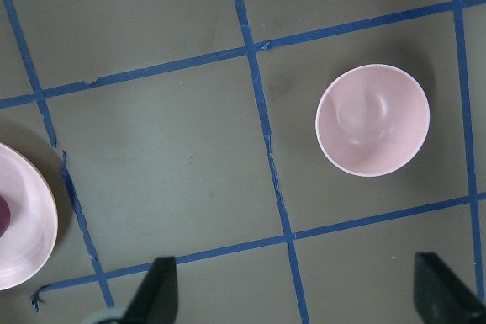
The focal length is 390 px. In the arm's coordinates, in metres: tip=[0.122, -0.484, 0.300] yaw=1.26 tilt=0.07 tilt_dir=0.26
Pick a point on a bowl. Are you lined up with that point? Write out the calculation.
Bowl: at (373, 114)
Going straight down, the gripper lands at: (266, 130)
Error right in the picture: about 0.125 m
Error up in the picture: about 0.017 m
Picture right, in the arm's axes = (cos(yaw), sin(yaw)) = (cos(1.26), sin(1.26)) = (0.306, 0.952)
Picture up, in the arm's axes = (-sin(yaw), cos(yaw)) = (-0.952, 0.306)
Move = error right * picture right + error up * picture up = 0.125 * (0.306, 0.952) + 0.017 * (-0.952, 0.306) = (0.022, 0.124) m
Target = tip + move = (0.122, -0.484) + (0.022, 0.124) = (0.144, -0.360) m
Distance to move = sqrt(0.022^2 + 0.124^2) = 0.126 m
Lined up (within 0.02 m)? 0.126 >= 0.02, so no
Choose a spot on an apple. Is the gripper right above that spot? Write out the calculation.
Apple: at (2, 210)
Going straight down, the gripper lands at: (266, 130)
Error right in the picture: about -0.307 m
Error up in the picture: about -0.080 m
Picture right, in the arm's axes = (cos(yaw), sin(yaw)) = (cos(1.26), sin(1.26)) = (0.306, 0.952)
Picture up, in the arm's axes = (-sin(yaw), cos(yaw)) = (-0.952, 0.306)
Move = error right * picture right + error up * picture up = -0.307 * (0.306, 0.952) + (-0.080) * (-0.952, 0.306) = (-0.018, -0.317) m
Target = tip + move = (0.122, -0.484) + (-0.018, -0.317) = (0.104, -0.801) m
Distance to move = sqrt((-0.018)^2 + (-0.317)^2) = 0.318 m
Lined up (within 0.02 m)? 0.318 >= 0.02, so no
